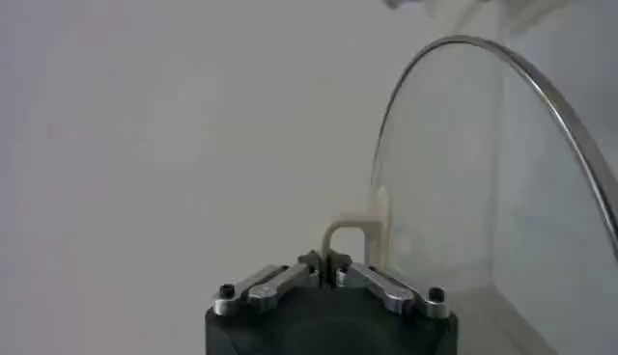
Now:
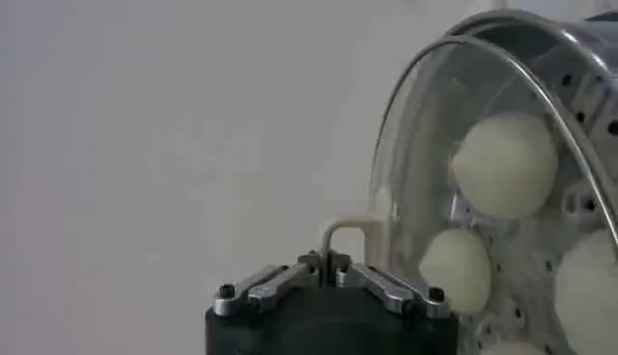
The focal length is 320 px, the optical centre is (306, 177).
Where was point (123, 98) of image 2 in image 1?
out of view
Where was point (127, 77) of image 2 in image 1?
out of view
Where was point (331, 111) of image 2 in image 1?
out of view
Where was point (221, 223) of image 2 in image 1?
out of view
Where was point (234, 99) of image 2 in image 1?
out of view
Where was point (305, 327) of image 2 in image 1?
on the gripper
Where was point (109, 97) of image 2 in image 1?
out of view
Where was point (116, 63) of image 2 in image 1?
out of view
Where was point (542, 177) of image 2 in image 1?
out of view
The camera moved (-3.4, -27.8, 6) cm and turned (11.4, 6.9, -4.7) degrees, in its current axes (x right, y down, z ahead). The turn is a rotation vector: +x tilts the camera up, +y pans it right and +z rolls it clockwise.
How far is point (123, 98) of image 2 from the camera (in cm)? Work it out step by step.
Same point in image 1: out of view, so can't triangulate
Depth by eye ≈ 48.4 cm
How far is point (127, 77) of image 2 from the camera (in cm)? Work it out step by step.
Same point in image 1: out of view, so can't triangulate
Depth by eye ≈ 48.4 cm
